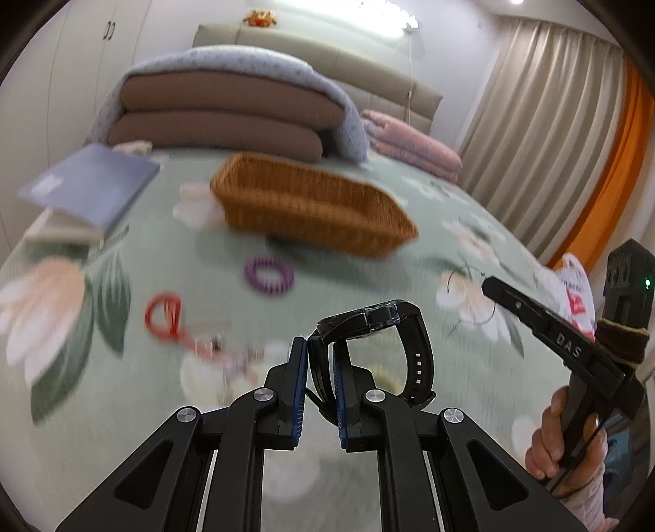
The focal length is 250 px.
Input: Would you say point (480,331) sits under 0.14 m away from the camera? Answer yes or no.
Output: No.
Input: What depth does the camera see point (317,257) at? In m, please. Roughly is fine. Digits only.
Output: 0.33
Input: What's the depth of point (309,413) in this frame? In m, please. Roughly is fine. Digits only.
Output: 0.18
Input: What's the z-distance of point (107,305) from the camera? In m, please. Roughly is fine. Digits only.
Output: 0.18
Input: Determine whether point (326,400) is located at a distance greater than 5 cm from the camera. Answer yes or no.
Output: Yes.
